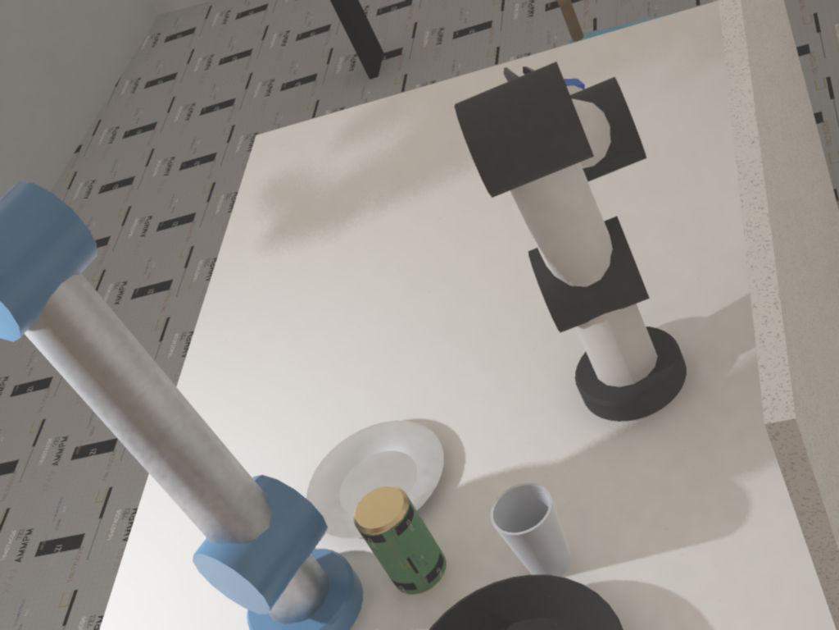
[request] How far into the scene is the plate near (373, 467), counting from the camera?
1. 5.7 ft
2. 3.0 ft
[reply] 1. 5.7 ft
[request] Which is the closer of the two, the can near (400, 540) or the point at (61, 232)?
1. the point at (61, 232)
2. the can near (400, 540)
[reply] 1. the point at (61, 232)
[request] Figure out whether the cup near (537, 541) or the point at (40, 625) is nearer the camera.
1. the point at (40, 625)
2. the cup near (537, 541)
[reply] 2. the cup near (537, 541)
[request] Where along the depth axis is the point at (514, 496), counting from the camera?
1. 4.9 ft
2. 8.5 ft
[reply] 1. 4.9 ft
